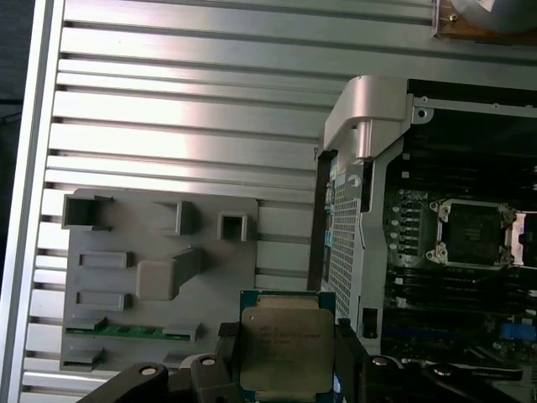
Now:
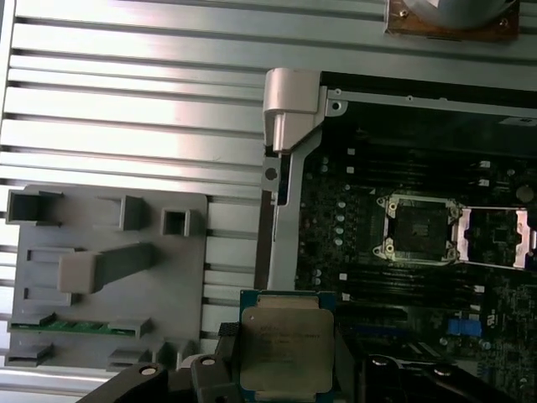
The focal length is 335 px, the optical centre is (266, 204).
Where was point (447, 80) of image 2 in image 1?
[495, 84]
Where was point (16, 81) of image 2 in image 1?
[64, 84]
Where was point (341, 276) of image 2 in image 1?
[397, 280]
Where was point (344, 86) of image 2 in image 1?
[430, 93]
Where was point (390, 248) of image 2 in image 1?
[443, 253]
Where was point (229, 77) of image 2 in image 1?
[278, 81]
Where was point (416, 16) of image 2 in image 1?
[465, 20]
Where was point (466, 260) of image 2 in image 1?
[520, 265]
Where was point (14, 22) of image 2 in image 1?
[63, 26]
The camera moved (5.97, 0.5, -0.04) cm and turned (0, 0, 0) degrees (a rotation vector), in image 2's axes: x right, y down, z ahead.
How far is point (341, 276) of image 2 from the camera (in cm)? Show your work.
In image 1: (397, 280)
Lens distortion: small
Corrected for the turn = (397, 280) rotated by (0, 0, 0) degrees = (397, 280)
Shift in x = 397 - 341 = 56 px
Pixels from centre = 397 - 266 = 131 px
Depth = (focal length * move right - pixels from centre * move ahead) / shift = (335 * 5.97 - 131 * (-0.04)) / 56 = (1999.95 - (-5.24)) / 56 = 2005.19 / 56 = 35.8 cm
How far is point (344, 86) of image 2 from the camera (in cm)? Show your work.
In image 1: (430, 93)
Lens distortion: small
Corrected for the turn = (430, 93) rotated by (0, 0, 0) degrees = (430, 93)
Shift in x = 430 - 344 = 86 px
Pixels from centre = 430 - 266 = 164 px
Depth = (focal length * move right - pixels from centre * move ahead) / shift = (335 * 5.97 - 164 * (-0.04)) / 86 = (1999.95 - (-6.56)) / 86 = 2006.51 / 86 = 23.3 cm
